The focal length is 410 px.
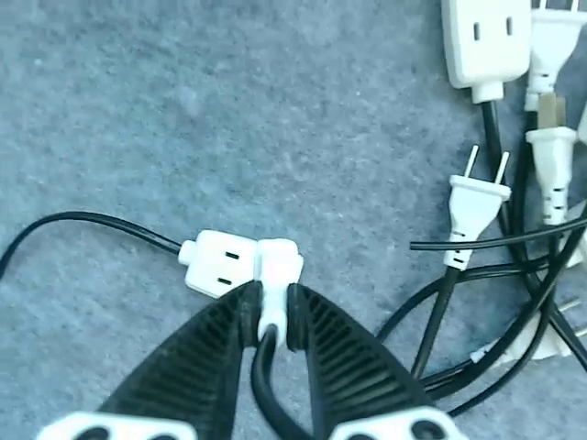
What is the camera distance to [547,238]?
7.10 inches

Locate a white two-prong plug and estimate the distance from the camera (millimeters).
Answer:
(277, 261), 136 millimeters

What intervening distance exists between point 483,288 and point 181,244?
0.14m

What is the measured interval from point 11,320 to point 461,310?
0.24 m

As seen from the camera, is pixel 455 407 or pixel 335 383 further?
pixel 455 407

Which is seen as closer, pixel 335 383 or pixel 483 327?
pixel 335 383

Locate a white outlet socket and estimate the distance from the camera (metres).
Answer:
(215,262), 0.183 metres

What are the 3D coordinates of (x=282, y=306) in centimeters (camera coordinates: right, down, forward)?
(-0.7, 2.6, 12.4)

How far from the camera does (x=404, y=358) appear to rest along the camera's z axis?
0.20 m

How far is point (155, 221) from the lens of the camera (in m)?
0.21

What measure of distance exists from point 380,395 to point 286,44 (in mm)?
157

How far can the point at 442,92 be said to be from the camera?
181 millimetres

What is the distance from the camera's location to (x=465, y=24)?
0.524 ft

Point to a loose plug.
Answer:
(477,196)

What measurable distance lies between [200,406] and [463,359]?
150 millimetres

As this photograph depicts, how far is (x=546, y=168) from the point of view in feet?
0.54

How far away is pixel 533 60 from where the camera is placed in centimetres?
16.6

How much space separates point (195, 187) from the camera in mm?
203

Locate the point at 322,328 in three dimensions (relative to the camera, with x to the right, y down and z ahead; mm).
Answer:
(5, 28, 107)
